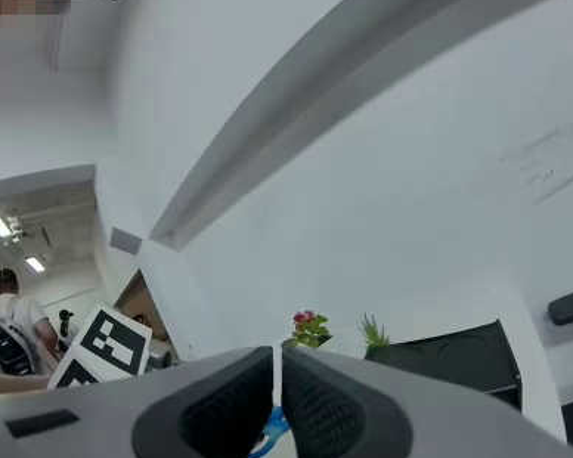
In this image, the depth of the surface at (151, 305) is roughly 80.8 inches.
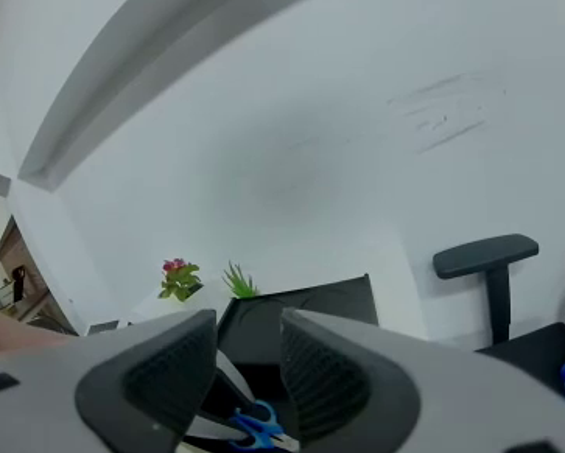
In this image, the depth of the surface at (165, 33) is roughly 16.2 inches.
